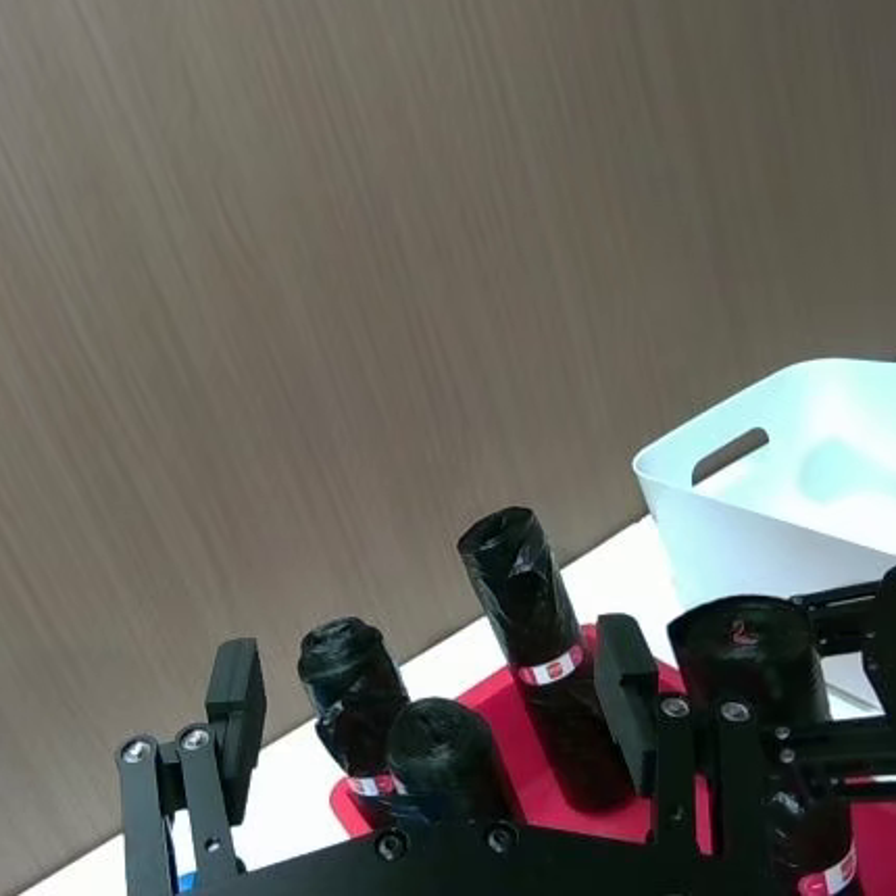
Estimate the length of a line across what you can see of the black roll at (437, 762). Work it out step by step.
Real span ≈ 3.6 cm
Edge pixels: (393, 770), (496, 753)
Span in pixels = sqrt((496 - 393)^2 + (770 - 753)^2) = 104 px
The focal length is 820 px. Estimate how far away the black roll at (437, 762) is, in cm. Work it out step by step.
Distance = focal length * real span / span in pixels = 820 * 3.6 / 104 = 28.4 cm
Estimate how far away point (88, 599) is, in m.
0.51
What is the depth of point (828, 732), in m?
0.25
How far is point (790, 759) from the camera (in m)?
0.25
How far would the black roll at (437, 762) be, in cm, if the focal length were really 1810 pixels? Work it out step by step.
Distance = focal length * real span / span in pixels = 1810 * 3.6 / 104 = 62.7 cm
